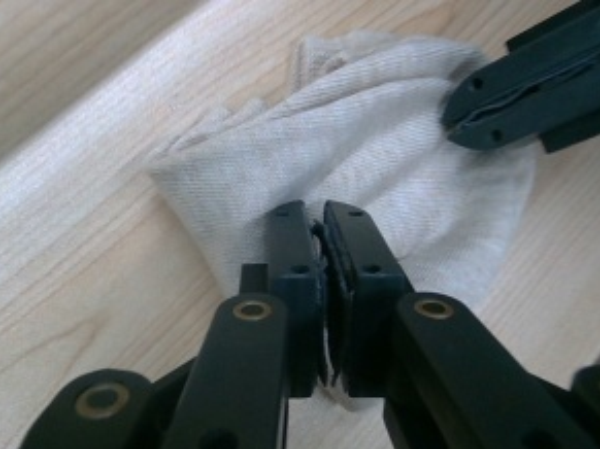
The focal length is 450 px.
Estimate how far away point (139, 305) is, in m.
0.115
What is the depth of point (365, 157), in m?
0.104
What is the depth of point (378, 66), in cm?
10.6
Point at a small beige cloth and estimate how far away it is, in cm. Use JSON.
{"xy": [347, 145], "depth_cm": 10.1}
